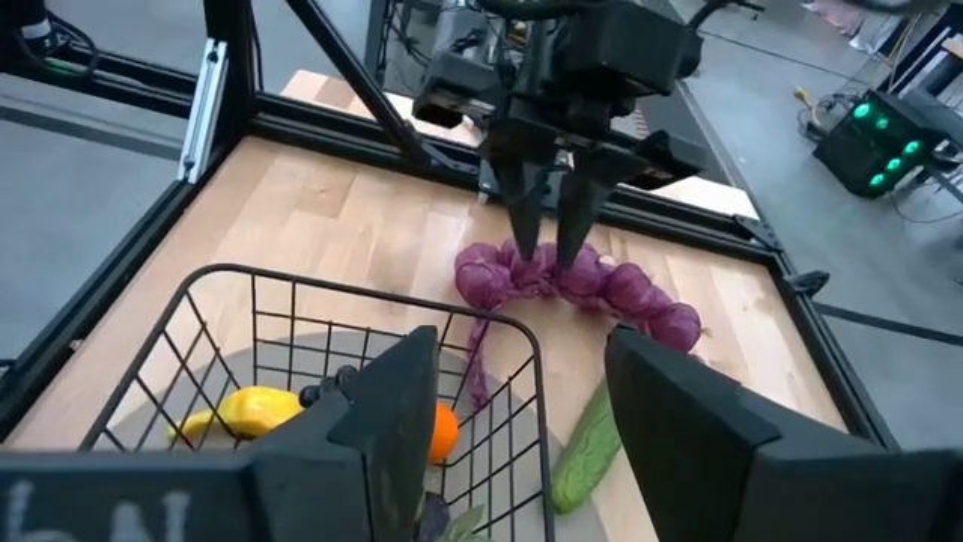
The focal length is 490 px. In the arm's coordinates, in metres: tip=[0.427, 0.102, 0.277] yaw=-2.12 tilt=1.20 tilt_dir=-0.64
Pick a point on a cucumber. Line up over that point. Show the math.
Cucumber: at (584, 443)
Going straight down, the gripper lands: below the picture
Offset right in the picture ≈ 0.134 m
Offset up in the picture ≈ 0.123 m
Picture right, in the arm's axes = (cos(yaw), sin(yaw)) = (cos(-2.12), sin(-2.12)) = (-0.522, -0.853)
Picture up, in the arm's axes = (-sin(yaw), cos(yaw)) = (0.853, -0.522)
Move = offset right * picture right + offset up * picture up = 0.134 * (-0.522, -0.853) + 0.123 * (0.853, -0.522) = (0.035, -0.179) m
New position = tip + move = (0.427, 0.102) + (0.035, -0.179) = (0.462, -0.077) m
Length of the move = sqrt(0.035^2 + (-0.179)^2) = 0.182 m
Already lined up (within 0.02 m)? 0.182 >= 0.02, so no
